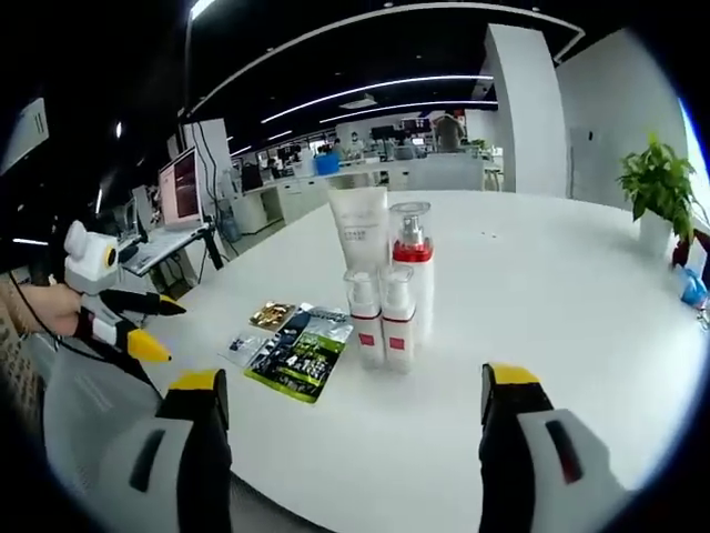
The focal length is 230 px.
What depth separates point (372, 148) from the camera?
475.5 centimetres

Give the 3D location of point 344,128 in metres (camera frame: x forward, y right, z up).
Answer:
(4.915, -0.216, 3.291)

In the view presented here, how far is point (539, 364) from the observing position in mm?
186

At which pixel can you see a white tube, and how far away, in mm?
(358, 228), 229 mm

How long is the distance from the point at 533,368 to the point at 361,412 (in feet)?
0.652

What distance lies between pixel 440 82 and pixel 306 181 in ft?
12.276

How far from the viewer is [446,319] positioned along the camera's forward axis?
29.6 centimetres

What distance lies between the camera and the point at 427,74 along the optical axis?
3163 mm

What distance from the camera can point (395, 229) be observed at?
0.219m

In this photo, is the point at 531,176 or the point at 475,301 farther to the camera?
the point at 531,176

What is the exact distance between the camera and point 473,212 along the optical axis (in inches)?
26.26

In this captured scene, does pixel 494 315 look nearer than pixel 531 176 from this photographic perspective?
Yes

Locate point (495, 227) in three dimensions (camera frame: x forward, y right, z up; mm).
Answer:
(545, 385, 104)

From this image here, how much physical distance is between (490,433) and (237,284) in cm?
54.6

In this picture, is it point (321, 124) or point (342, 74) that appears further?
point (321, 124)

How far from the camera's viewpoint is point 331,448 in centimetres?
16.8

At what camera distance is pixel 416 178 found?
1.220 m

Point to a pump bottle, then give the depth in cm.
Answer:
(418, 272), 21.3 cm

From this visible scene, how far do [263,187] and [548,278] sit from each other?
11.699 feet
